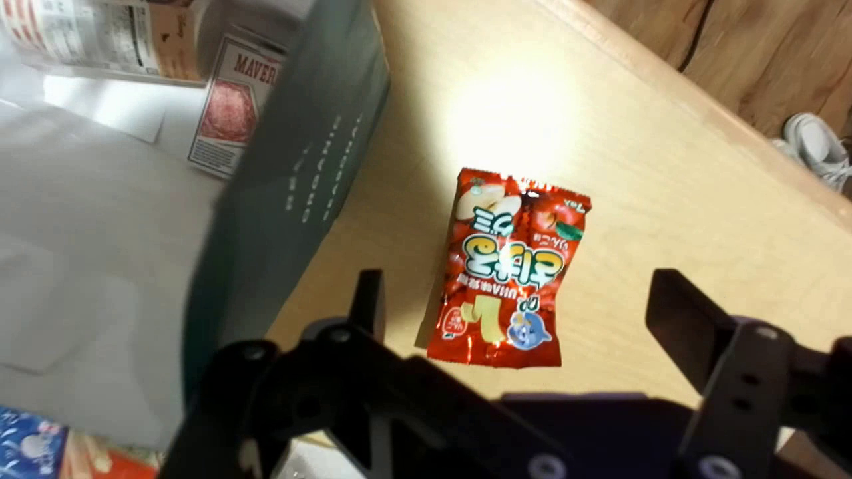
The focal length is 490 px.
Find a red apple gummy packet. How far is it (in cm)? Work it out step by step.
Pixel: (519, 217)
Opposite edges: (493, 366), (527, 179)
Size in pixels = sqrt((527 - 493)**2 + (366 - 179)**2) = 190 px
Physical size ~ 14.2 cm
Depth = focal length * physical size / size in pixels = 490 * 14.2 / 190 = 36.6 cm
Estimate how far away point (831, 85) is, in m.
1.19
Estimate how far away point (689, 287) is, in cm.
14.1
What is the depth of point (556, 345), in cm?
36.2
